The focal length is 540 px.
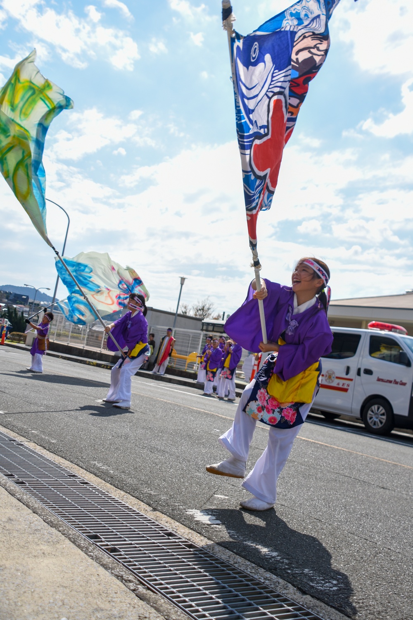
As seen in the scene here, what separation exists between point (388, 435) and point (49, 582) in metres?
10.7

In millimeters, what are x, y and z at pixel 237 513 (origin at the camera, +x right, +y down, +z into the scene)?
(204, 1331, 3529)

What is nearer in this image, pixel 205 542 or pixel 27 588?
pixel 27 588

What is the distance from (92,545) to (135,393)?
325 inches

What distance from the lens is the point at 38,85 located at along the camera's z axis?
7.00 meters

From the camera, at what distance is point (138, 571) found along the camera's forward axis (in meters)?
2.34

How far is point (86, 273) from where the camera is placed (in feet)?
48.2

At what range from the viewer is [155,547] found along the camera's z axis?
8.77ft

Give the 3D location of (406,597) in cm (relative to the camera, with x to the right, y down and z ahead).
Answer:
(96, 137, 258)

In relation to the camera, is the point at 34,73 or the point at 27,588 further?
the point at 34,73

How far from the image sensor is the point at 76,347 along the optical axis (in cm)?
2820

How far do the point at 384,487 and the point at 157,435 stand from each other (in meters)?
2.39

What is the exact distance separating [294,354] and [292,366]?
0.27 feet

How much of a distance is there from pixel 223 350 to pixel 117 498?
1493 centimetres

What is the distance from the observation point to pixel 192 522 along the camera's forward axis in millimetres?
3176

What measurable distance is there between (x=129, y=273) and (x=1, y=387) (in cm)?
755

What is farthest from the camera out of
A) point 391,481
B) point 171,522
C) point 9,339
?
point 9,339

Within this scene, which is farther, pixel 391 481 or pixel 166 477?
pixel 391 481

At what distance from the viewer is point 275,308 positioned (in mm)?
3836

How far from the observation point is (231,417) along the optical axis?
920 centimetres

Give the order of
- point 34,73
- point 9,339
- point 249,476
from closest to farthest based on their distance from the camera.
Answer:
point 249,476, point 34,73, point 9,339

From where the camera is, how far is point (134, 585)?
219 cm

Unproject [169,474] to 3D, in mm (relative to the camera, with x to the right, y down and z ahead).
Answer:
(-290, 1279, 4191)
